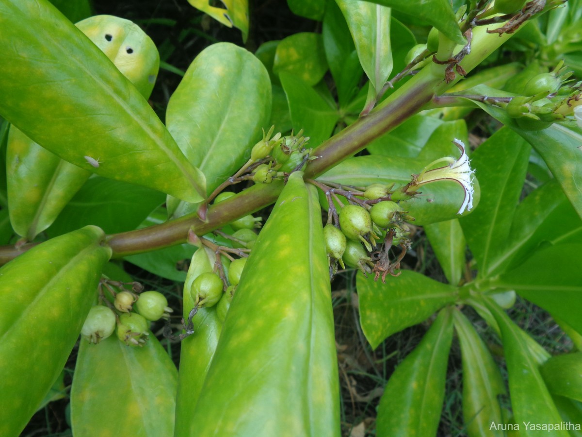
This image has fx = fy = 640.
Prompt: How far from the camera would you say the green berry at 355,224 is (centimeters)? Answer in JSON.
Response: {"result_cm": 17.8}

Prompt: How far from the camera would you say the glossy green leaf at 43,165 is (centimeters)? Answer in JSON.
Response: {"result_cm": 22.1}

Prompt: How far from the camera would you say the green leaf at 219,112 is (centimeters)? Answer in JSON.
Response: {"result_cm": 24.1}

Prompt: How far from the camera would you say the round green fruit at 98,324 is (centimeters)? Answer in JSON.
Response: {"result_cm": 21.0}

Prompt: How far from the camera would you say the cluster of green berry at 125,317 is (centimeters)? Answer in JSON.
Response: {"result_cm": 21.7}

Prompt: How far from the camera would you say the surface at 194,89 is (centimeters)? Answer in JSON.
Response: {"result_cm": 24.0}

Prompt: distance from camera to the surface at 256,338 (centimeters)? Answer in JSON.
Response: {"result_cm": 14.5}

